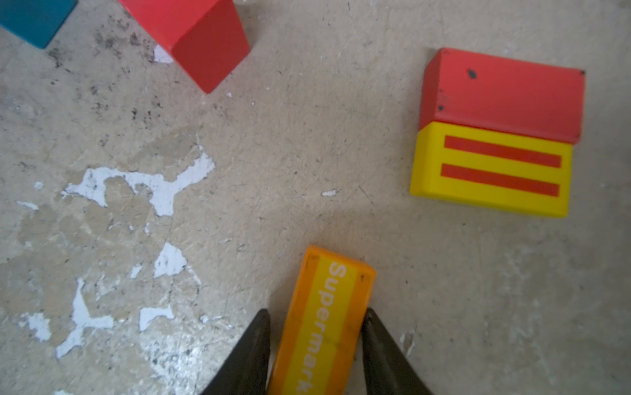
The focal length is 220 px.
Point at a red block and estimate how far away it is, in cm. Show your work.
Pixel: (487, 92)
Edge pixels: (500, 131), (507, 58)
Span in pixels = √((507 − 500)² + (131 − 58)²) = 73 px
True span ≈ 2.9 cm
Distance = focal length × true span / span in pixels = 220 × 2.9 / 73 = 8.7 cm
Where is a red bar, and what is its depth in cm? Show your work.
Pixel: (454, 171)
Edge pixels: (441, 169), (558, 190)
Span in pixels = √((558 − 441)² + (190 − 169)²) = 119 px
True span ≈ 4.7 cm
Distance = focal length × true span / span in pixels = 220 × 4.7 / 119 = 8.7 cm
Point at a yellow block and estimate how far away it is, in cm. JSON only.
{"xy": [476, 166], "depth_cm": 8.8}
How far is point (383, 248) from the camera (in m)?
0.10
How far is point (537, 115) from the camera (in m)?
0.09
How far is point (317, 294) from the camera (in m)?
0.09
